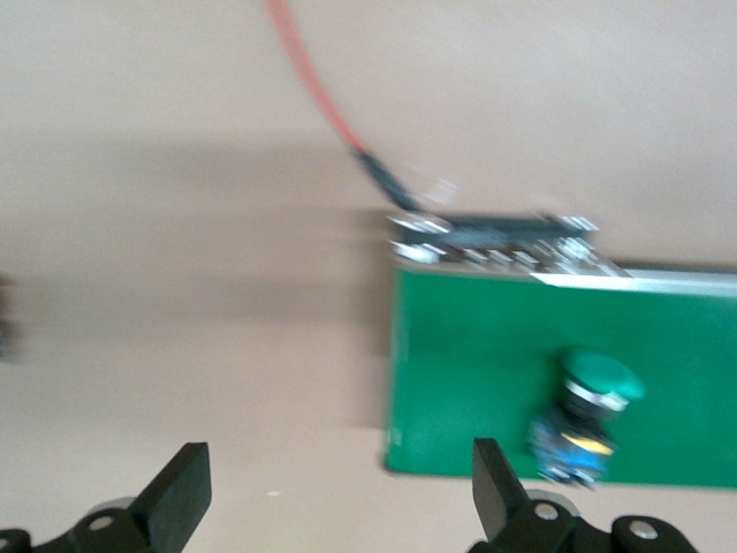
the spot at pixel (475, 269) z distance from camera: 25 cm
the spot at pixel (328, 207) depth: 31 cm
Euclidean distance the spot at pixel (437, 38) to the spot at pixel (328, 207): 12 cm
camera-nearest of the spot at pixel (437, 38) and the spot at pixel (387, 286): the spot at pixel (437, 38)
the spot at pixel (264, 191) distance from the spot at pixel (387, 286): 11 cm
